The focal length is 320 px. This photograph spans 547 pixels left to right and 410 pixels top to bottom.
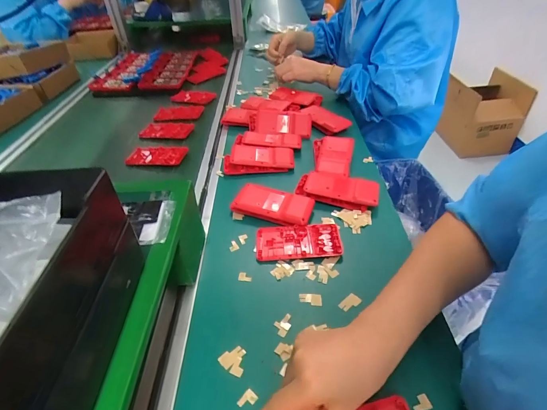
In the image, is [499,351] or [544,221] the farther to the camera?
[499,351]

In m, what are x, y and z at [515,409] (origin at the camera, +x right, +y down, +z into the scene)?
(0.161, 0.136, 0.212)

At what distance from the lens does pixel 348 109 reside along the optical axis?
0.807 metres

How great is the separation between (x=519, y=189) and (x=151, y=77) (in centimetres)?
96.6

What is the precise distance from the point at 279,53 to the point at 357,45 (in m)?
0.244

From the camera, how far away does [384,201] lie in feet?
1.672

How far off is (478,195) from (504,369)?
0.167 metres

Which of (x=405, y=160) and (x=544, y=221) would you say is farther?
(x=405, y=160)

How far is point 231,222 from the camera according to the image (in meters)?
0.510

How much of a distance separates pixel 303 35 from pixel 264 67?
0.185 meters

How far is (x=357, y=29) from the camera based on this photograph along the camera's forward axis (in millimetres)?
814

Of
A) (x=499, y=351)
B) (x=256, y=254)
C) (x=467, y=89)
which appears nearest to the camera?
(x=499, y=351)

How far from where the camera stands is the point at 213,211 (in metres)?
0.519

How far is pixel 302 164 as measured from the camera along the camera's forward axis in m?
0.644

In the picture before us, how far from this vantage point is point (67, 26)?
132.0 centimetres

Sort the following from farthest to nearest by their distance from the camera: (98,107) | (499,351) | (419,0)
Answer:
(98,107), (419,0), (499,351)

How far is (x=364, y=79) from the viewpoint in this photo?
2.448 feet

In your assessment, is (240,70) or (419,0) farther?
(240,70)

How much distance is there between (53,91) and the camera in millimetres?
910

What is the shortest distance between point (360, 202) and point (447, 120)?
1414 mm

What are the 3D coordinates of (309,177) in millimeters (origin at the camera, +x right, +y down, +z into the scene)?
(62, -47, 548)

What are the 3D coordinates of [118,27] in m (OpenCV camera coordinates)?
(-0.575, -0.659, 1.177)

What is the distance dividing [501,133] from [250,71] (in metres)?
1.418
